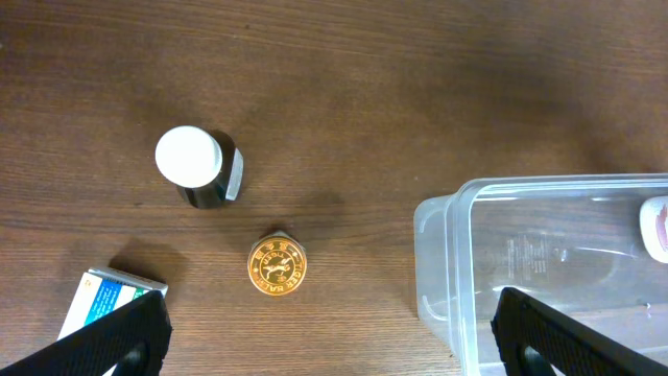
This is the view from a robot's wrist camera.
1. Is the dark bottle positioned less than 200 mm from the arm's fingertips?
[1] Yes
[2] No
1
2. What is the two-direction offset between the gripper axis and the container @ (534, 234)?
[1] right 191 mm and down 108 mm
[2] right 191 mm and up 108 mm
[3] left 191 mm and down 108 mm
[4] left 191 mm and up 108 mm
1
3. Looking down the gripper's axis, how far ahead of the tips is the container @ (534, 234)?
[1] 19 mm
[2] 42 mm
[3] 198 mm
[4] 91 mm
3
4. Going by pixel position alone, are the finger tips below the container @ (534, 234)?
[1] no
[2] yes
2
